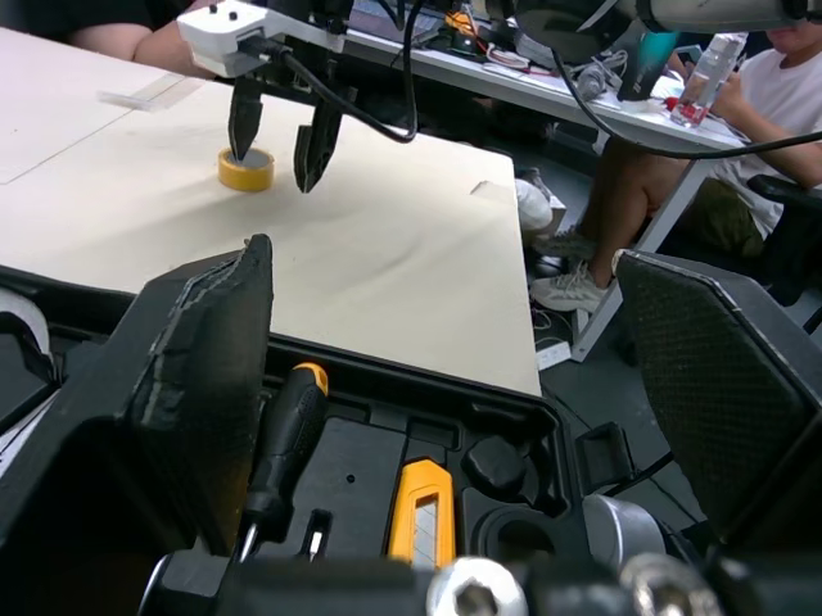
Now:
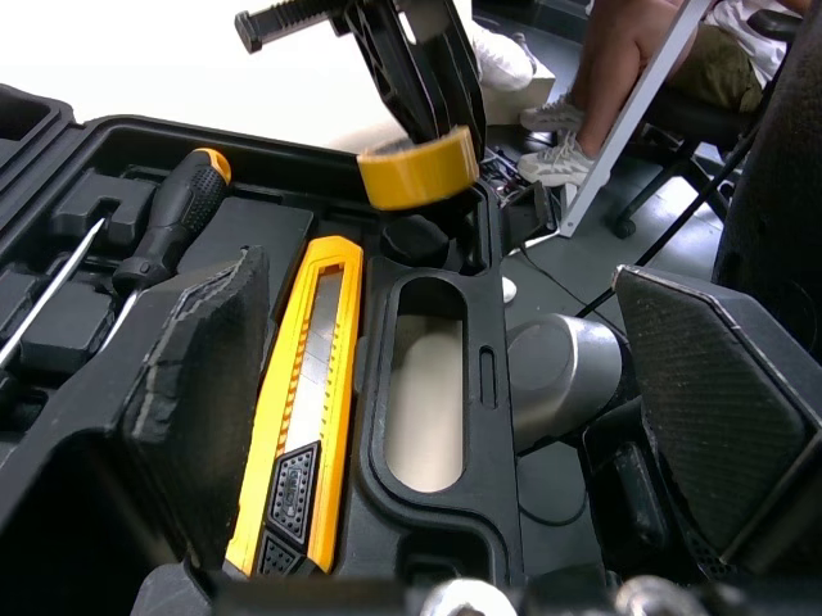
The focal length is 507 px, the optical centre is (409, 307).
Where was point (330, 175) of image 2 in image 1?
[414, 388]
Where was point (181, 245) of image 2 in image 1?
[293, 473]
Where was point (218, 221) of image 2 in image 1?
[324, 446]
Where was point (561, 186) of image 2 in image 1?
[573, 311]
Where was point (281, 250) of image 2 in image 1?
[383, 482]
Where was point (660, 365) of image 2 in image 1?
on the gripper
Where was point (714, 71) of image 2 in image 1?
[717, 218]
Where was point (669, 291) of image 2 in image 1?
on the gripper
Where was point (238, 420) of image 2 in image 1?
on the gripper
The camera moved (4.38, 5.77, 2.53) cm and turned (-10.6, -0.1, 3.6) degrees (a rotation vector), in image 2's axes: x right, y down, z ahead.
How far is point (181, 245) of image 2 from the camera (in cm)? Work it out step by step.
Match in image 1: (293, 473)
Lens distortion: small
With the camera's turn undone = (293, 473) rotated by (10.6, 0.1, -3.6) degrees = (306, 381)
Parallax in y = 381 − 245 = 136 px
Pixels from centre = 381 − 307 = 74 px
Depth = (focal length × move down − pixels from centre × move ahead) ÷ parallax = (507 × 5.77 − 74 × 2.53) ÷ 136 = (2925.39 − 187.22) ÷ 136 = 2738.17 ÷ 136 = 20.1 cm
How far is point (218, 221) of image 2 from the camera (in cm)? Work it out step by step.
Match in image 1: (324, 446)
Lens distortion: small
With the camera's turn undone = (324, 446) rotated by (10.6, 0.1, -3.6) degrees = (333, 354)
Parallax in y = 354 − 221 = 133 px
Pixels from centre = 354 − 307 = 47 px
Depth = (focal length × move down − pixels from centre × move ahead) ÷ parallax = (507 × 5.77 − 47 × 2.53) ÷ 133 = (2925.39 − 118.91) ÷ 133 = 2806.48 ÷ 133 = 21.1 cm
